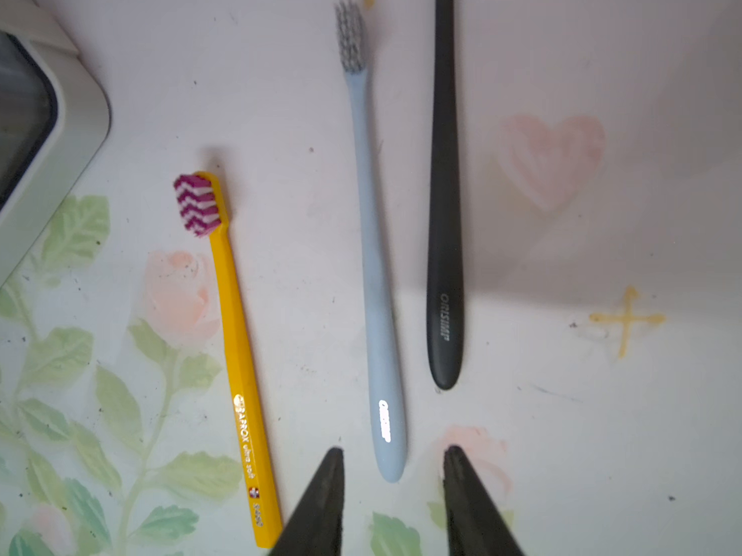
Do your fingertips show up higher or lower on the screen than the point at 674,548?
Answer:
The fingertips are higher in the image.
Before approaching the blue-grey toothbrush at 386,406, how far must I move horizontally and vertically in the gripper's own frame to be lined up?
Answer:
In the gripper's frame, pointing the fingers straight at the blue-grey toothbrush at 386,406 calls for a shift of 0.004 metres left and 0.034 metres down.
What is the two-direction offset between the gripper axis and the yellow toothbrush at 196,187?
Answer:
It needs 0.081 metres left and 0.054 metres up.
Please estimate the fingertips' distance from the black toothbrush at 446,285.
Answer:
Around 0.064 metres to the black toothbrush at 446,285.
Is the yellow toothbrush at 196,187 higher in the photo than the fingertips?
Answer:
Yes.
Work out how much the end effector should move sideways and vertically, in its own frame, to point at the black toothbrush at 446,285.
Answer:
The in-plane displacement from the gripper axis to the black toothbrush at 446,285 amounts to 0.021 metres right and 0.021 metres up.
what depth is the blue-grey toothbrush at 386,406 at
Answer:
The camera is 0.155 metres from the blue-grey toothbrush at 386,406.
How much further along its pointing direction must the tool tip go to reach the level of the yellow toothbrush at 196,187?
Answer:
0.072 metres.
